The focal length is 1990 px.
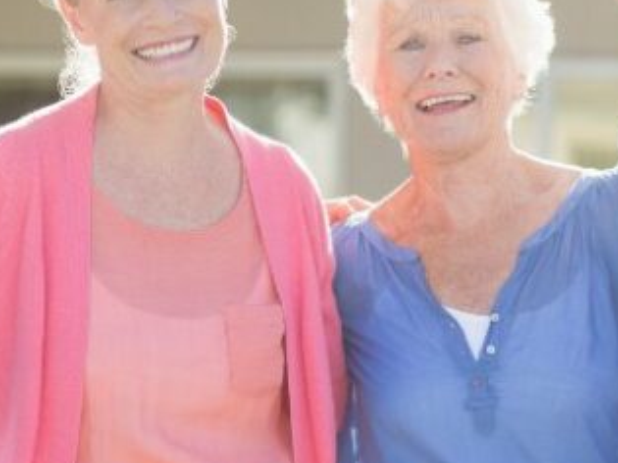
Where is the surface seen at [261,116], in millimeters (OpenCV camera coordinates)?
(-180, -439, 7581)

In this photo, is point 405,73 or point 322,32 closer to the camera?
point 405,73

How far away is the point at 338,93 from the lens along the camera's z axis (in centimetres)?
749

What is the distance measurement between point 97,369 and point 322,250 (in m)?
0.52

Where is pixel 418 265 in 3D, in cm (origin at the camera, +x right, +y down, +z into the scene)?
(20, 6, 362)

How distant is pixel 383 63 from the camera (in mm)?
3692

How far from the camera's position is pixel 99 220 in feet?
11.2

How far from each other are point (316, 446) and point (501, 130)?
72 cm

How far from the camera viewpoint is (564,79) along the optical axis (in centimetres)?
751

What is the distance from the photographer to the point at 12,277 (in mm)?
3313

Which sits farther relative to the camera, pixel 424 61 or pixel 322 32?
pixel 322 32

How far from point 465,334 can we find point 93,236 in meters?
0.67

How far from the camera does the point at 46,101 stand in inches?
299

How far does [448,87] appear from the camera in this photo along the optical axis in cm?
360

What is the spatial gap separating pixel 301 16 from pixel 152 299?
4243mm

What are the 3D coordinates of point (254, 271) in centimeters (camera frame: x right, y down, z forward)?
(-10, 7, 344)

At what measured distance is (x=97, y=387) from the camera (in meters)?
3.27

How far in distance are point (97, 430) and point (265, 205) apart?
1.67 feet

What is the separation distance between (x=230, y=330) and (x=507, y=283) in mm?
526

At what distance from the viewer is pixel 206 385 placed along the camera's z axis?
10.8 feet
